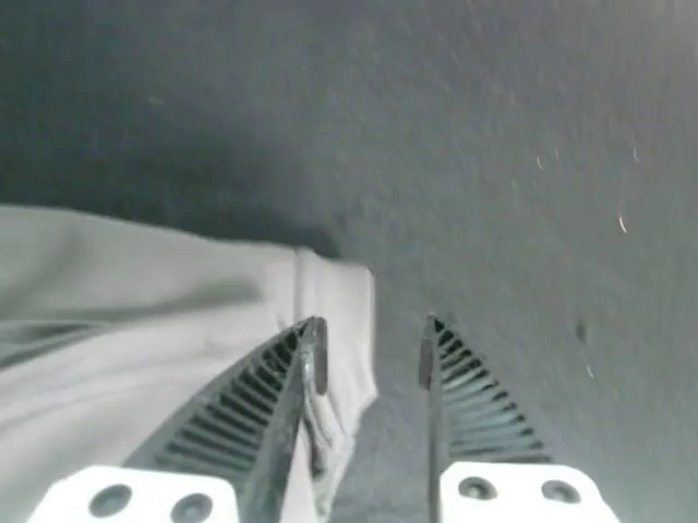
**Question:** Of the point at (344, 379) and the point at (627, 238), which is a longer way from the camera?
**Answer:** the point at (627, 238)

**Question:** how far away is the point at (255, 35) from the point at (353, 335)
**Answer:** 12.7 cm

**Question:** Give the depth of the point at (255, 35) relative to the camera.
**Answer:** 20.0 cm

**Question:** I want to know how far the point at (374, 147) is from the camera.
**Answer:** 21.3 cm

**Question:** depth of the point at (311, 156)
**Answer:** 20.5 cm

**Question:** Along the viewing direction, how far away is the point at (353, 335)?
**Answer:** 20.3 cm

